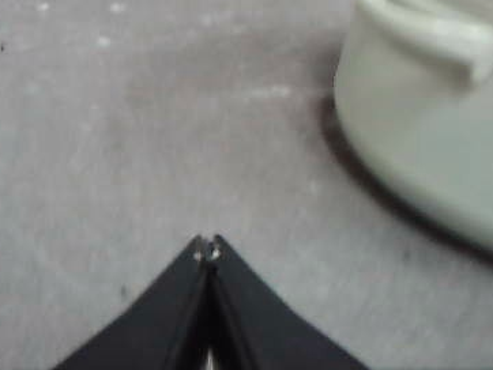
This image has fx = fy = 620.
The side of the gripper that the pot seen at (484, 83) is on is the right.
